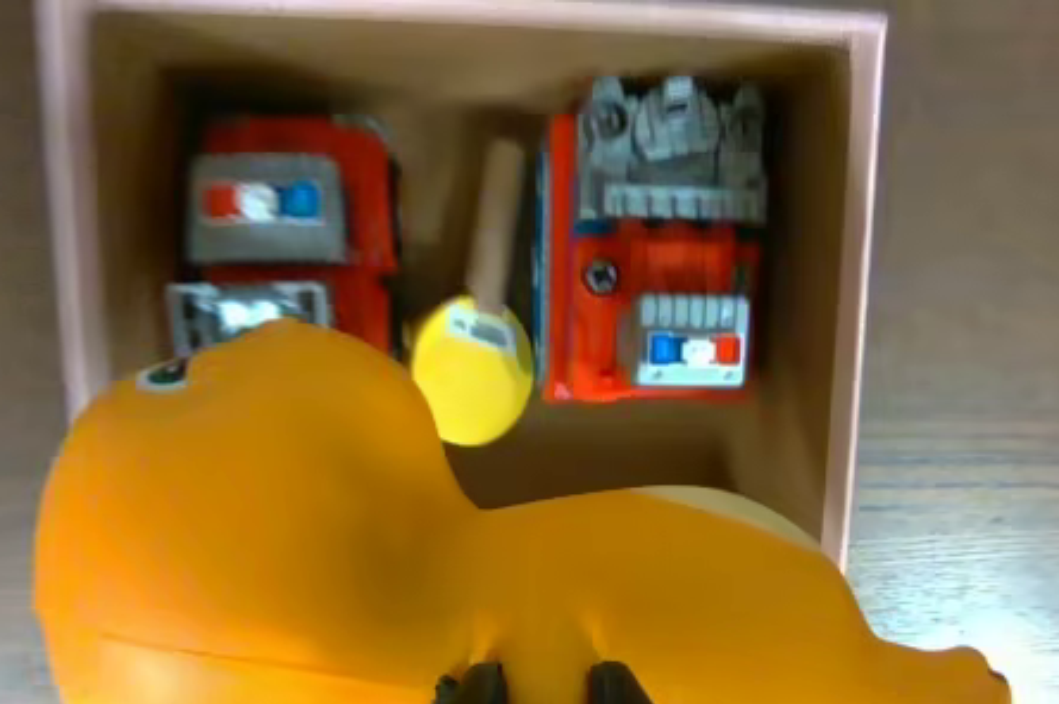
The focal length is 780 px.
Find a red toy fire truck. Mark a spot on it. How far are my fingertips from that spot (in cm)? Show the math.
Where the fingertips would meet: pixel (550, 703), depth ≈ 9.5 cm
Red toy fire truck: pixel (653, 174), depth ≈ 22.1 cm
Forward = object depth − fingertip depth = 22.1 − 9.5 = 12.6 cm
Right of the fingertips ≈ 2.8 cm
Down from the fingertips ≈ -10.7 cm
Straight-line distance = √(forward² + right² + down²) = √(12.6² + 2.8² + (-10.7)²) = 16.8 cm
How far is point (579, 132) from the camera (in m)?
0.225
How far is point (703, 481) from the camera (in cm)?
29.8
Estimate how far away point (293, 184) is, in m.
0.204
